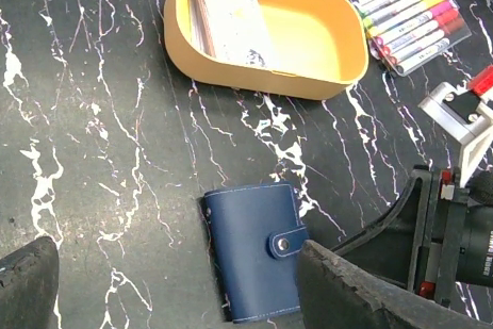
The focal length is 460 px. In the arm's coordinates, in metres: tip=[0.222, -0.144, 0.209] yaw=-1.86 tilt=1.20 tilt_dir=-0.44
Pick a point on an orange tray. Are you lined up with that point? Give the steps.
Orange tray: pixel (312, 19)
Spot straight below the gripper: (79, 295)
Gap right in the image ≈ 0.208 m
Gap up in the image ≈ 0.275 m
Image right, in the arm's axes = (cos(yaw), sin(yaw)) = (cos(-1.86), sin(-1.86)) = (-0.285, -0.958)
Image up, in the arm's axes = (-sin(yaw), cos(yaw)) = (0.958, -0.285)
Move = gap right * image right + gap up * image up = 0.208 * (-0.285, -0.958) + 0.275 * (0.958, -0.285) = (0.204, -0.278) m
New position = tip + move = (0.222, -0.144) + (0.204, -0.278) = (0.426, -0.422) m
Distance to move = sqrt(0.204^2 + (-0.278)^2) = 0.345 m
Lined up (within 0.02 m)? 0.345 >= 0.02, so no
